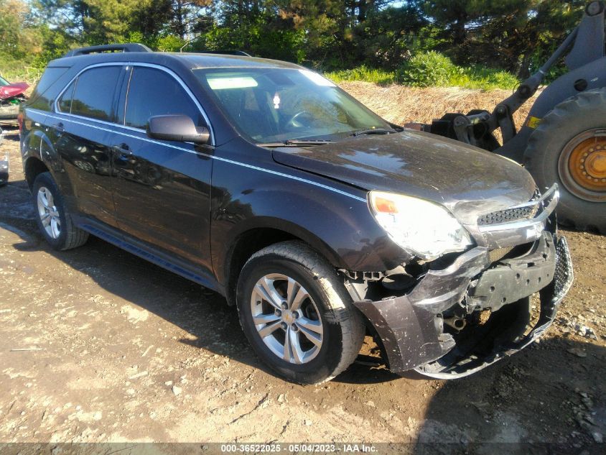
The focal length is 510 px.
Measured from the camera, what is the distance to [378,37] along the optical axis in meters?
16.7

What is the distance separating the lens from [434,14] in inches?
593

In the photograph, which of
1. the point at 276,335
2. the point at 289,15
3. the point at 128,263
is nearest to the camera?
the point at 276,335

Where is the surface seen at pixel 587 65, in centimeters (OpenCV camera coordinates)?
(316, -180, 560)

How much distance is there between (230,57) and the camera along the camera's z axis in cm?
413

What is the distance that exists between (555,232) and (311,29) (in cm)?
1607

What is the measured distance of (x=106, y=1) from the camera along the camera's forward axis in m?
28.2

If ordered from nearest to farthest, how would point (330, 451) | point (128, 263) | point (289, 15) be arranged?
point (330, 451) < point (128, 263) < point (289, 15)

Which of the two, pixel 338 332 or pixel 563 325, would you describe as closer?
pixel 338 332

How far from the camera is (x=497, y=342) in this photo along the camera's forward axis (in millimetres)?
2989

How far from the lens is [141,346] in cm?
348

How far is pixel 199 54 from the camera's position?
405 centimetres

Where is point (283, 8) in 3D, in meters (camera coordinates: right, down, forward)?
(-0.68, -7.83, 18.08)

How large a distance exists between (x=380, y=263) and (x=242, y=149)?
3.85ft

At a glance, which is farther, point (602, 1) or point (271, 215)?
point (602, 1)

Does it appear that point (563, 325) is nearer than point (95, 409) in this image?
No

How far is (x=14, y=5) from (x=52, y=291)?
47.6m

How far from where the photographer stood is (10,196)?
23.9 feet

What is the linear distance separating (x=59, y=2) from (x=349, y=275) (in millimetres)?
39318

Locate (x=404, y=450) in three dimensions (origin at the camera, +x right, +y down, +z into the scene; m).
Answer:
(0.51, 1.12, 2.54)

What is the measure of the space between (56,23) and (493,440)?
1616 inches

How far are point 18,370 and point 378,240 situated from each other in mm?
2424

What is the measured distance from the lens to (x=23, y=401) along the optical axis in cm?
291
